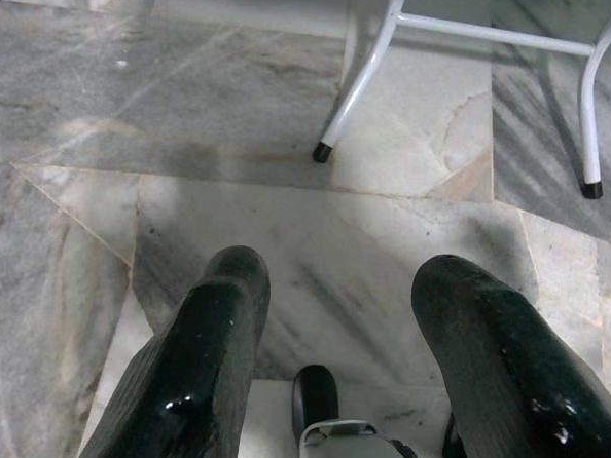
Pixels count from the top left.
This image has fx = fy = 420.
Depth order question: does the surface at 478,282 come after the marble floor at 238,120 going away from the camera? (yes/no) no
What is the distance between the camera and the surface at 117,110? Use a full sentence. The range from the camera to the surface at 117,110 is 29.6 in.
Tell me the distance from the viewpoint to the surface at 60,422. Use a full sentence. From the lens, the surface at 60,422 is about 24.4 in away.
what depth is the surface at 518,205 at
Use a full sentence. Along the camera's viewing axis, the surface at 518,205 is 29.6 in out.
